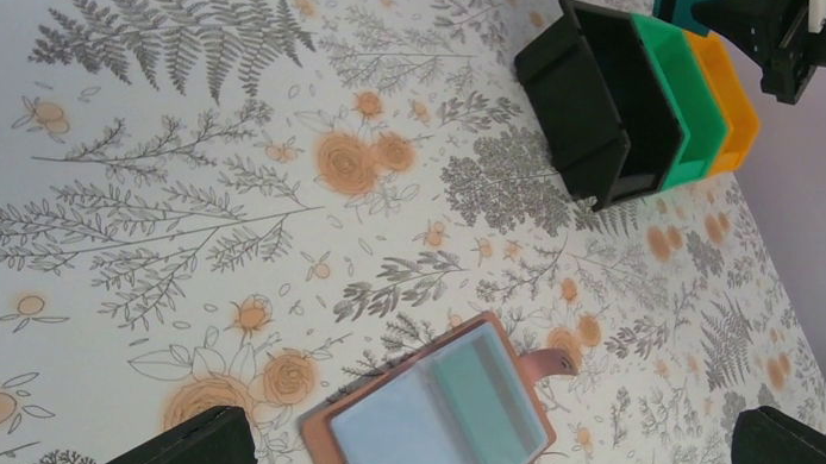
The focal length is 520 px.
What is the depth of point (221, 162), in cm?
28.8
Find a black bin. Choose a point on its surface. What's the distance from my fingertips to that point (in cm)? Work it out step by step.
Where the fingertips would meet: pixel (494, 435), depth ≈ 9.5 cm
Black bin: pixel (588, 79), depth ≈ 43.9 cm
Forward = object depth - fingertip depth = 43.9 - 9.5 = 34.4 cm
Right of the fingertips ≈ 8.7 cm
Down from the fingertips ≈ -18.0 cm
Straight-line distance = √(forward² + right² + down²) = √(34.4² + 8.7² + (-18.0)²) = 39.8 cm
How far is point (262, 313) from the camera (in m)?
0.276
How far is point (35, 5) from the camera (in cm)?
25.4
